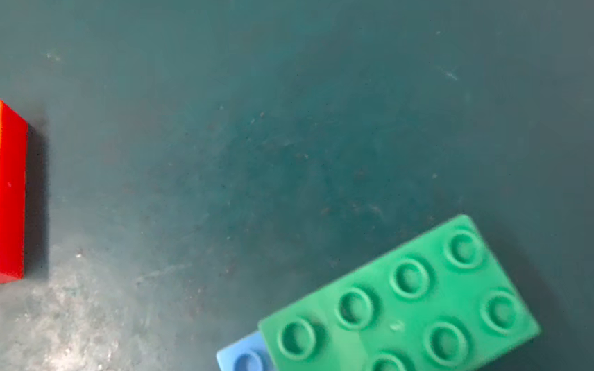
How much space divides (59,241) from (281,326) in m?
0.102

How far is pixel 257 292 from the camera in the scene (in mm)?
170

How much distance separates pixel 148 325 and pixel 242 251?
42 millimetres

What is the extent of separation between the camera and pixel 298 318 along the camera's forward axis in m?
0.128

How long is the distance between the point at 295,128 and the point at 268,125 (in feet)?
0.037

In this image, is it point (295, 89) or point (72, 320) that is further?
point (295, 89)

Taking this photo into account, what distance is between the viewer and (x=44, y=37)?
20.6 cm

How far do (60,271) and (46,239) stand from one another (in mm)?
14

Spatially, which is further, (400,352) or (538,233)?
(538,233)

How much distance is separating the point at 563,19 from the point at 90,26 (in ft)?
0.684

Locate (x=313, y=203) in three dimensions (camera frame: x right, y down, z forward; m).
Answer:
(0.005, 0.006, 0.181)

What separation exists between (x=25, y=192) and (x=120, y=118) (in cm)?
4.9

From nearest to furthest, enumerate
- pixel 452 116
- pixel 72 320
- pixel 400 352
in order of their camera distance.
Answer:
pixel 400 352 < pixel 72 320 < pixel 452 116

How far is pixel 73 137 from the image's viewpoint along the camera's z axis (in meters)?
0.189

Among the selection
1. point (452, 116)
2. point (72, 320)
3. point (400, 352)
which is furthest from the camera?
point (452, 116)

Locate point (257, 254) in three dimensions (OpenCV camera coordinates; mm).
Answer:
(-16, 23, 175)

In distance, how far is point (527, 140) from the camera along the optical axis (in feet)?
0.626

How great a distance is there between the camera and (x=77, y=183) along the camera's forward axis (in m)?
0.182

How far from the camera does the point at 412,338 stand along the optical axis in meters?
0.129

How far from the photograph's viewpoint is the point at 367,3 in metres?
0.212

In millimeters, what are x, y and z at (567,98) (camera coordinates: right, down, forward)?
(103, -33, 197)

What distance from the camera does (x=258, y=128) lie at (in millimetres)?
191

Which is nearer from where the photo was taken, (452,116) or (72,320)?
(72,320)
